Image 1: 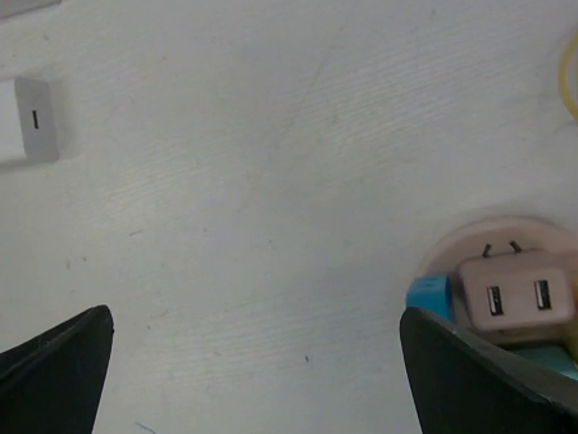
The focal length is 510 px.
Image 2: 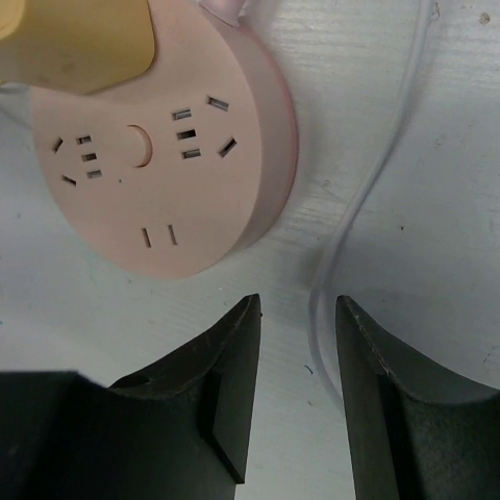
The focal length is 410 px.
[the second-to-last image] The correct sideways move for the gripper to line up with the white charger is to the left.
